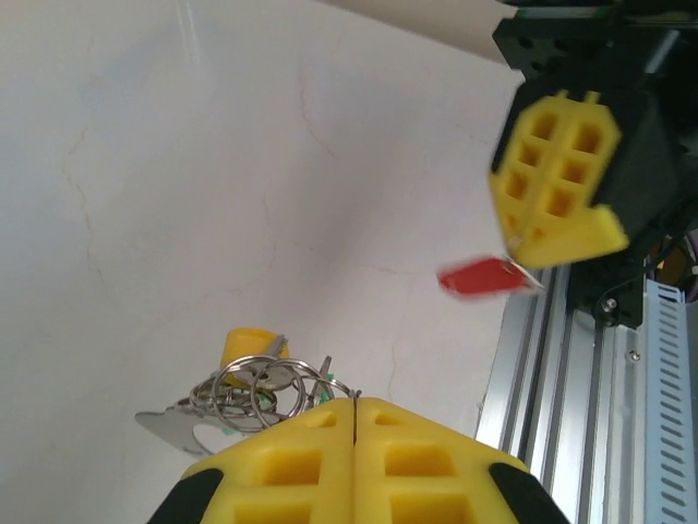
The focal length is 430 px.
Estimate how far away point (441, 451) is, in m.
0.071
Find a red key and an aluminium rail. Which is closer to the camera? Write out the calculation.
Red key: at (485, 275), depth ≈ 18.6 cm
Aluminium rail: at (545, 383), depth ≈ 37.2 cm
Comparison: 18.6 < 37.2
Closer to the camera: red key
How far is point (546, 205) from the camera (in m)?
0.161
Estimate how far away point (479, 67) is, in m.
0.632
